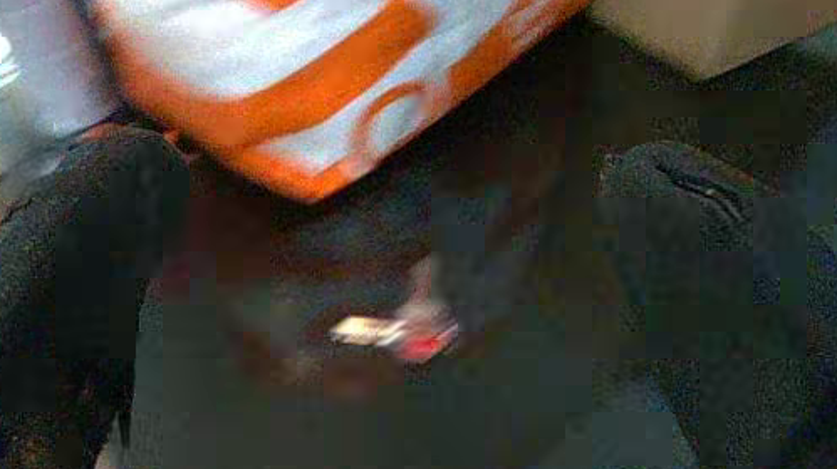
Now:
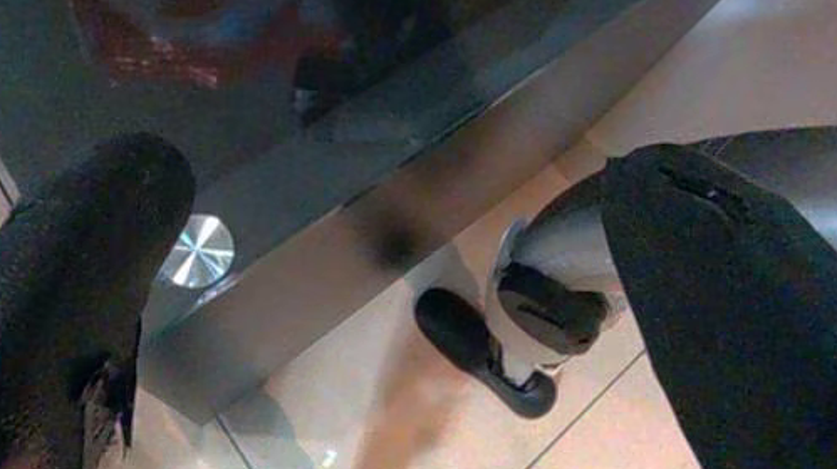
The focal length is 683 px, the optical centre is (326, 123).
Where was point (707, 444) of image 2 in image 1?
on the gripper
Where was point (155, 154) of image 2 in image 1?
on the gripper
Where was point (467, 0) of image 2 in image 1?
[606, 361]
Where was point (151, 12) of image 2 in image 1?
[280, 391]
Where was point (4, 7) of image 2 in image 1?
[146, 389]
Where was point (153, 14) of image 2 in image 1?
[281, 393]
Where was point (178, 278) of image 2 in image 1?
out of view
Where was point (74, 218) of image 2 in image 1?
on the gripper
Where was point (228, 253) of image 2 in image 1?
out of view
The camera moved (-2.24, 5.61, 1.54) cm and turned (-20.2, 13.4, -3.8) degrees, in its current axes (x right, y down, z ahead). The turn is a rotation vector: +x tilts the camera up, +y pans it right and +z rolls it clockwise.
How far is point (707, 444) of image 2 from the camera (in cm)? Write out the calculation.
Match in image 1: it moves with the camera, so can't triangulate
Depth by eye ≈ 7.4 cm
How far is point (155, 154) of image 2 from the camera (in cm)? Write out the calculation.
Match in image 1: it moves with the camera, so can't triangulate
Depth by eye ≈ 9.1 cm
